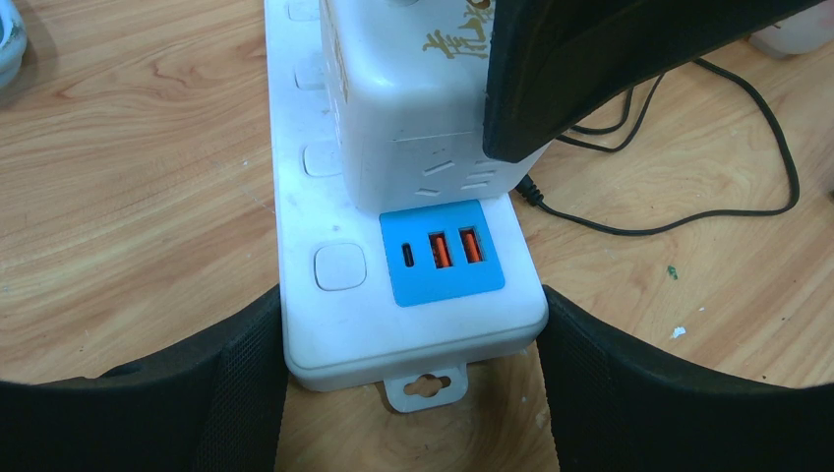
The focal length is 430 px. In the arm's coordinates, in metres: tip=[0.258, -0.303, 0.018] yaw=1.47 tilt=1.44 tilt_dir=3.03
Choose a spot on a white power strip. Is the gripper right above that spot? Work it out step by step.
White power strip: at (360, 339)
Going straight down, the gripper lands at: (422, 293)
Offset right in the picture ~ -0.018 m
Offset up in the picture ~ -0.025 m
Picture right, in the arm's axes = (cos(yaw), sin(yaw)) = (cos(1.47), sin(1.47)) = (0.101, 0.995)
Picture up, in the arm's axes = (-sin(yaw), cos(yaw)) = (-0.995, 0.101)
Move = offset right * picture right + offset up * picture up = -0.018 * (0.101, 0.995) + (-0.025) * (-0.995, 0.101) = (0.023, -0.020) m
Goal = tip + move = (0.258, -0.303) + (0.023, -0.020) = (0.281, -0.323) m
Length of the move = sqrt(0.023**2 + (-0.020)**2) = 0.030 m
Lined up (within 0.02 m)? 0.030 >= 0.02, so no
